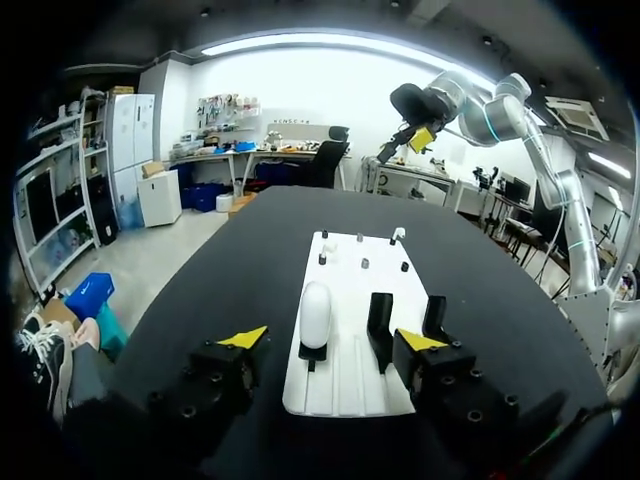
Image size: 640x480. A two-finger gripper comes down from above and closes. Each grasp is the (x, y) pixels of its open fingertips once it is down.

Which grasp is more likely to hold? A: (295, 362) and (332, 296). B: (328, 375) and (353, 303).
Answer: A

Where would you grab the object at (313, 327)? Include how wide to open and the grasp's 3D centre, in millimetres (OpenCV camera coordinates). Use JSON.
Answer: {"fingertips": [[286, 326], [342, 331]], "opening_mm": 46, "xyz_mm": [-16, 63, 162]}

